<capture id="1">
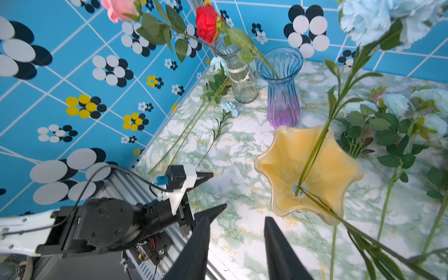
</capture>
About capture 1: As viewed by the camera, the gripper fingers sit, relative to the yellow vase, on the left.
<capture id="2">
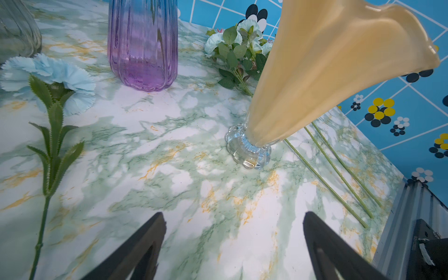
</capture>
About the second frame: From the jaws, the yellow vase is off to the right as seen in the photo.
